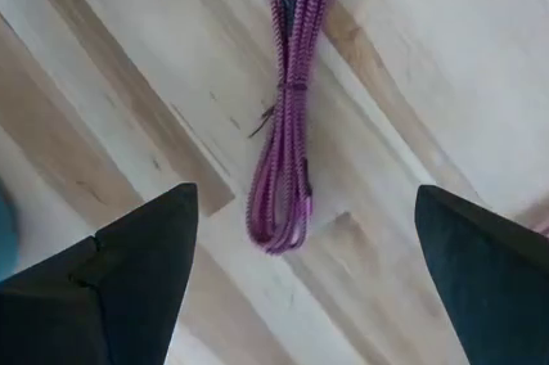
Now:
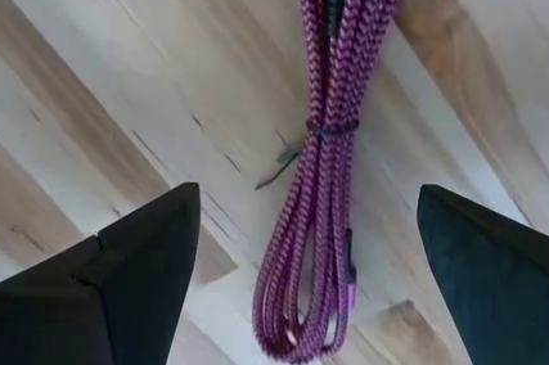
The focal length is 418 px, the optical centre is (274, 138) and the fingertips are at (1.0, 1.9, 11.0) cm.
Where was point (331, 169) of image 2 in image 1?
[291, 113]
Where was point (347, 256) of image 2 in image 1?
[305, 179]
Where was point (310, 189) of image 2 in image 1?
[279, 130]
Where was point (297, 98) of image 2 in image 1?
[272, 78]
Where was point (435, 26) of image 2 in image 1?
[344, 34]
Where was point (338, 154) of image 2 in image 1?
[295, 102]
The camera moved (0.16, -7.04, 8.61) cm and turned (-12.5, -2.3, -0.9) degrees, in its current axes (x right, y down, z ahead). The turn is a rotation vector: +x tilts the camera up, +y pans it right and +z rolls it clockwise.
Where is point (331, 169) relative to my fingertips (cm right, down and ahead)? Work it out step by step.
Match in image 1: (291, 113)
Lens distortion: small
Corrected for the turn = (291, 113) rotated by (12.5, 2.3, 0.9) degrees = (310, 19)
Shift in y = 19 - 169 = -150 px
Pixels from centre = 19 - 138 = -119 px
Depth = (focal length * move down - pixels from centre * move ahead) / shift = (418 * (-7.04) - (-119) * 8.61) / (-150) = (-2942.72 - (-1024.59)) / (-150) = -1918.13 / (-150) = 12.8 cm
Right of the camera = (x - centre x) * depth / focal length = (331 - 274) * 12.8 / 418 = 1.7 cm
Down from the camera = (y - centre y) * depth / focal length = (169 - 138) * 12.8 / 418 = 0.9 cm
Offset = (right, down, depth) - fingertips = (1.7, 0.9, 12.8) - (1.0, 1.9, 11.0) = (0.7, -1.0, 1.8) cm
Between the fingers? no
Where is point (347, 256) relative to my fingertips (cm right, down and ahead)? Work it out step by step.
Match in image 1: (305, 179)
Lens distortion: small
Corrected for the turn = (305, 179) rotated by (12.5, 2.3, 0.9) degrees = (322, 88)
Shift in y = 88 - 256 = -168 px
Pixels from centre = 88 - 138 = -50 px
Depth = (focal length * move down - pixels from centre * move ahead) / shift = (418 * (-7.04) - (-50) * 8.61) / (-168) = (-2942.72 - (-430.5)) / (-168) = -2512.22 / (-168) = 15.0 cm
Right of the camera = (x - centre x) * depth / focal length = (347 - 274) * 15.0 / 418 = 2.6 cm
Down from the camera = (y - centre y) * depth / focal length = (256 - 138) * 15.0 / 418 = 4.2 cm
Offset = (right, down, depth) - fingertips = (2.6, 4.2, 15.0) - (1.0, 1.9, 11.0) = (1.6, 2.3, 4.0) cm
Between the fingers? no
